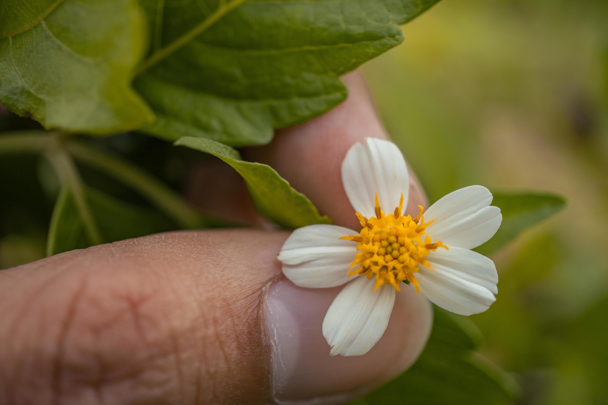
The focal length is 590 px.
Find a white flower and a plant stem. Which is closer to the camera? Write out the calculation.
White flower: at (393, 251), depth ≈ 6.1 cm
Plant stem: at (139, 184), depth ≈ 8.2 cm
Depths: 6.1 < 8.2
Answer: white flower
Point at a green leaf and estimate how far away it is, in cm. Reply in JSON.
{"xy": [264, 187], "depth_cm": 6.0}
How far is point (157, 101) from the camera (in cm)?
7.0
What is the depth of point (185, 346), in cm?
5.7
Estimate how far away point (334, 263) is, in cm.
6.2
